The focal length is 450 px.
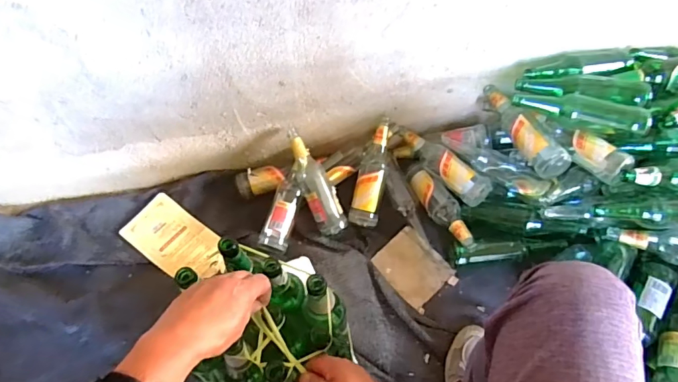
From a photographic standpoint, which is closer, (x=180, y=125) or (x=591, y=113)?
(x=591, y=113)

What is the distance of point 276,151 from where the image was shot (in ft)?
3.688

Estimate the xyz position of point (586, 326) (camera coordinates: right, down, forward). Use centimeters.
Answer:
(23.6, 12.9, 43.2)

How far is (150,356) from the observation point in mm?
427

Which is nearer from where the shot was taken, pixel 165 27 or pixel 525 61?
pixel 165 27

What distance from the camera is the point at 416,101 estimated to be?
105.2 centimetres

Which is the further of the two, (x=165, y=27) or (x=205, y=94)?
(x=205, y=94)

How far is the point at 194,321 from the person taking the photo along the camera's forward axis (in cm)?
46.2

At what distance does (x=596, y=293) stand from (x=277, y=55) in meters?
0.675

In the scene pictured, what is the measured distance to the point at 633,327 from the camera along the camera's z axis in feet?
1.433

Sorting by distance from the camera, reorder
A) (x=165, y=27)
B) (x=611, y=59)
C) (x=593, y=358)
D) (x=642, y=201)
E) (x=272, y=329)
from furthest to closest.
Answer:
(x=611, y=59)
(x=642, y=201)
(x=165, y=27)
(x=272, y=329)
(x=593, y=358)

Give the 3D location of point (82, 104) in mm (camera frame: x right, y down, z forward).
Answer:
(-509, -172, 879)

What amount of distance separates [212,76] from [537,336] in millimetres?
727

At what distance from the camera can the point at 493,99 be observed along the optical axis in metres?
1.025

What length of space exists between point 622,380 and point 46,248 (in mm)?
1147

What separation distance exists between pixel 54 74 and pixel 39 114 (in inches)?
4.93

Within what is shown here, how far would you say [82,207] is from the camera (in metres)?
1.097

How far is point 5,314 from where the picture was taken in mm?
949

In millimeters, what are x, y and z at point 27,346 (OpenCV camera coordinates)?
(-646, 322, 933)

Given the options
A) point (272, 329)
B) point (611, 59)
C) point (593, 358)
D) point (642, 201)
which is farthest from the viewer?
point (611, 59)

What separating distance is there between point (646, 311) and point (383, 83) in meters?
0.693

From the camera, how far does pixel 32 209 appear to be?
1086 millimetres

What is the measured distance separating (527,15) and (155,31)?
0.721 m
